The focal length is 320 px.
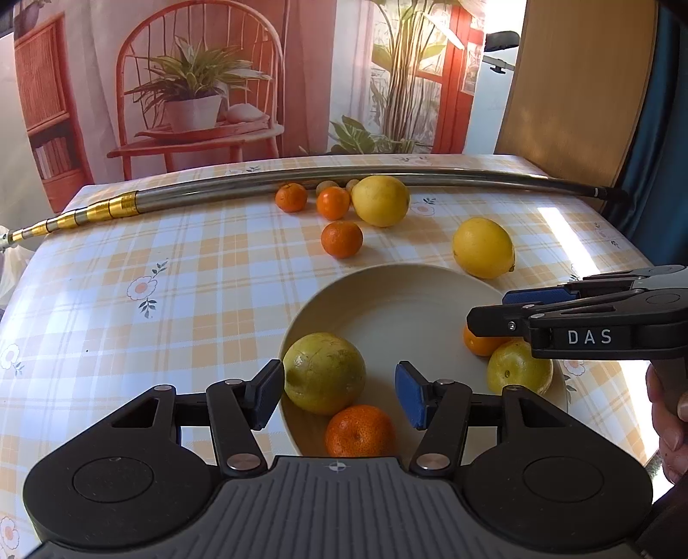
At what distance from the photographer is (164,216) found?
33.5 centimetres

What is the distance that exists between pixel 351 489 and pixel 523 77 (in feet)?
2.63

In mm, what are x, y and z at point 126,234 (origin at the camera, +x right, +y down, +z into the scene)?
(-243, -65, 309)

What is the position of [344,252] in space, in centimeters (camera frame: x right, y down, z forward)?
(0.6, -3.3, 28.2)

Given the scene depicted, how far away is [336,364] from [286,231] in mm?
197

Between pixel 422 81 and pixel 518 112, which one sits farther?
pixel 422 81

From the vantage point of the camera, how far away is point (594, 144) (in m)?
0.49

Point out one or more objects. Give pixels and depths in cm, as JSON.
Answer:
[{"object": "plate", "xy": [399, 301], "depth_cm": 25.2}, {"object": "greenish lemon", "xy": [323, 372], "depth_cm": 15.7}]

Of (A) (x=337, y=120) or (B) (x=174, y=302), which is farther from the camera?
(A) (x=337, y=120)

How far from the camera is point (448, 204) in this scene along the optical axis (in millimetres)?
385

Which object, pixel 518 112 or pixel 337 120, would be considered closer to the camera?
pixel 518 112

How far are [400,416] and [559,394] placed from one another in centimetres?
11.2

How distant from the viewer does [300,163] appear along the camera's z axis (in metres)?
0.45

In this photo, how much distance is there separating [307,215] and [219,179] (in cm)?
11.7

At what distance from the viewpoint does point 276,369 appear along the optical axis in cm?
12.8

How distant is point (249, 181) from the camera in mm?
353

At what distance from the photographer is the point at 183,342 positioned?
21.8 centimetres

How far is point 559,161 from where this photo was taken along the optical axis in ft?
1.87
